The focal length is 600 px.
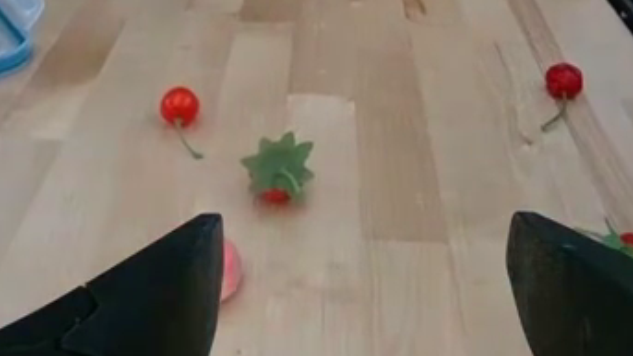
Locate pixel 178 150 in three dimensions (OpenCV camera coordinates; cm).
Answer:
(-8.7, -1.8, 37.4)

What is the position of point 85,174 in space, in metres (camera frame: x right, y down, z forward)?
(-0.139, -0.002, 0.357)

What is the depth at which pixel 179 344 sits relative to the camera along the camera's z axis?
3.53 inches

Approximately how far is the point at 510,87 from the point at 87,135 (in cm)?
29.5

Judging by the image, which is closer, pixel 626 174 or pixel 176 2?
pixel 626 174

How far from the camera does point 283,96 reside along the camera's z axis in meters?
0.418

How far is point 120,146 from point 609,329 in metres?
0.342

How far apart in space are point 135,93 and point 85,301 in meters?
0.367

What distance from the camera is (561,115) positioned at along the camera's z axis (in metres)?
0.412

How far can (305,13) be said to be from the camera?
19.95 inches

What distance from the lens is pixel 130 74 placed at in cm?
43.3

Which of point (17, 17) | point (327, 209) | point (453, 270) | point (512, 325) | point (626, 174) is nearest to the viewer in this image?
point (512, 325)

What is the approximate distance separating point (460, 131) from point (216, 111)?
163 millimetres

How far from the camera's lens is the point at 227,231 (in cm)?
32.8

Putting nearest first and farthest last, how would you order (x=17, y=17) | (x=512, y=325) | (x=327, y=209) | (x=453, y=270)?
1. (x=512, y=325)
2. (x=453, y=270)
3. (x=327, y=209)
4. (x=17, y=17)

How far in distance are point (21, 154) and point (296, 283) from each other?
197 millimetres

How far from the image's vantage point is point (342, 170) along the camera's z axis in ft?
1.200

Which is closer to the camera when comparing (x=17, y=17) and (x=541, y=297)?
(x=541, y=297)

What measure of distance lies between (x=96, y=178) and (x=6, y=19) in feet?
0.691

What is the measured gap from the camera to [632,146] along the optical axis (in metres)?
0.390

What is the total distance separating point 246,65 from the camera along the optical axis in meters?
0.447

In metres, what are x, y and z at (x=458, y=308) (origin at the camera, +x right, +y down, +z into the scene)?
(0.069, 0.063, 0.296)

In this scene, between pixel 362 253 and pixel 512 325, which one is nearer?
pixel 512 325
